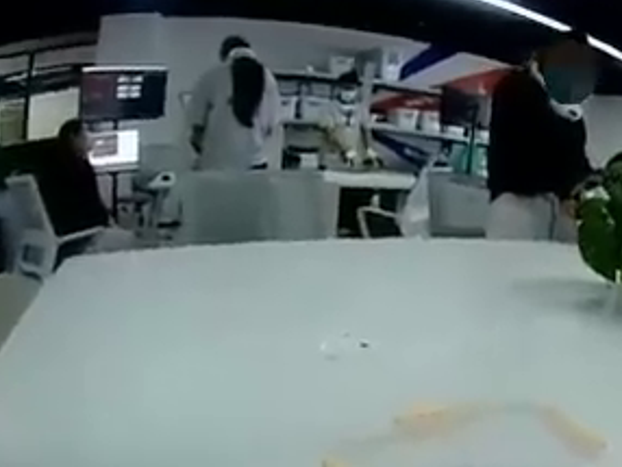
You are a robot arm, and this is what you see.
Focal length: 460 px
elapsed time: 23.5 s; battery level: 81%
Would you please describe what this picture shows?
It shows an indoor workspace seen across a pale tabletop, with several people, chairs, computer screens and shelves in the background.
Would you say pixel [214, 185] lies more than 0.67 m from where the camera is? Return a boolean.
True
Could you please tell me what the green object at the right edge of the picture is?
It appears to be a leafy green plant.
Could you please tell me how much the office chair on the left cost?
I can't tell from the photo.
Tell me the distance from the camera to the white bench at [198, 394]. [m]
0.45
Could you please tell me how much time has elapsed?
The elapsed time is 23.5 s.
